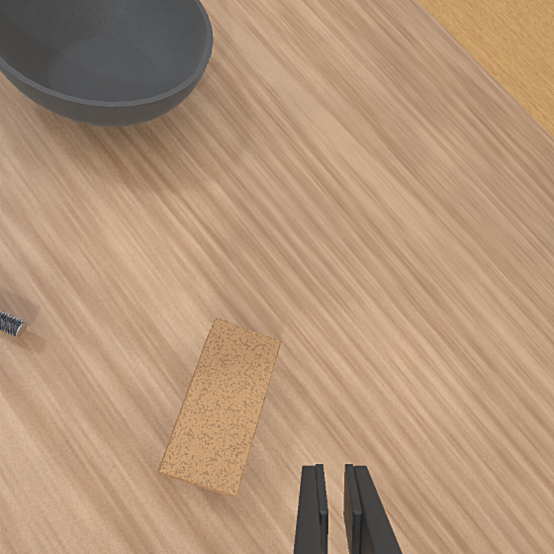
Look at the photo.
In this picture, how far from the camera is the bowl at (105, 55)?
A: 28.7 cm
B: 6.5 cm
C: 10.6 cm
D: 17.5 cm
A
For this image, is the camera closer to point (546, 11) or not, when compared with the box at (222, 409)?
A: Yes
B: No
B
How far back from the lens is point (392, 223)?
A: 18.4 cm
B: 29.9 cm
B
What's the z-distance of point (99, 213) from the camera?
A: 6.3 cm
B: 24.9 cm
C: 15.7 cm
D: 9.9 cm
B
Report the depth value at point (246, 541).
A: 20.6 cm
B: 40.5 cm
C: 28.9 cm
A
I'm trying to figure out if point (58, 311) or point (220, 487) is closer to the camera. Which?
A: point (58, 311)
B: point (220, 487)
B
